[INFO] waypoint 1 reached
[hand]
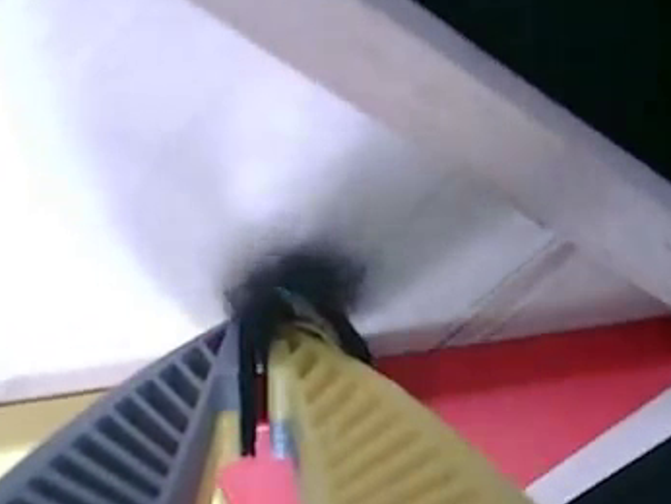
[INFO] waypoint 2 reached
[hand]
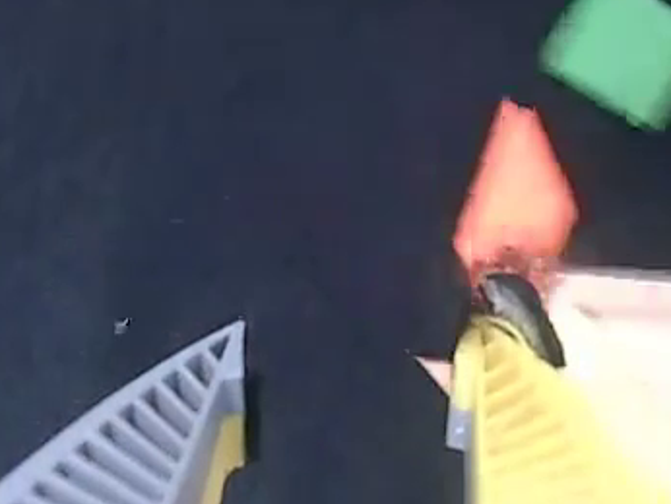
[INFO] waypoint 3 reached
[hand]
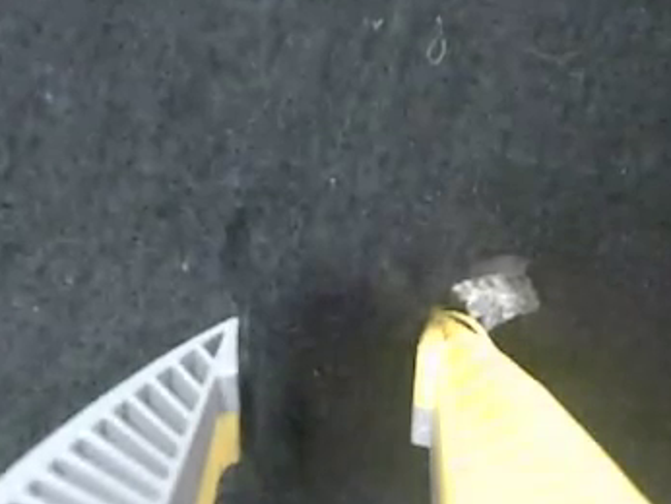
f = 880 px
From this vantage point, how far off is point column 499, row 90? 14.1 cm
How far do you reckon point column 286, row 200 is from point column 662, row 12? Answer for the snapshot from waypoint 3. 6.7 cm
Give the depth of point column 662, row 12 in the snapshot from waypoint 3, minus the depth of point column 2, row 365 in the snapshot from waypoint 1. 2.5 cm
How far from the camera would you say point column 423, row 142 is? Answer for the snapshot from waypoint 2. 26.4 cm
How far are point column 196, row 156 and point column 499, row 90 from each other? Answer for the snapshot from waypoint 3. 4.9 cm
